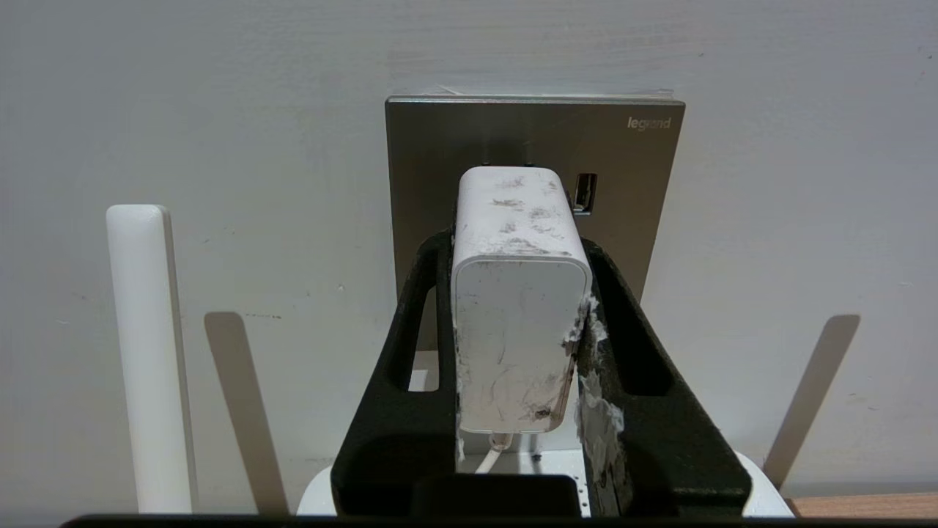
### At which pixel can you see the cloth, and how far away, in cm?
no cloth in this image

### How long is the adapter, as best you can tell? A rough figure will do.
6 cm

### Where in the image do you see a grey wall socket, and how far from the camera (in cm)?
column 637, row 169, 14 cm

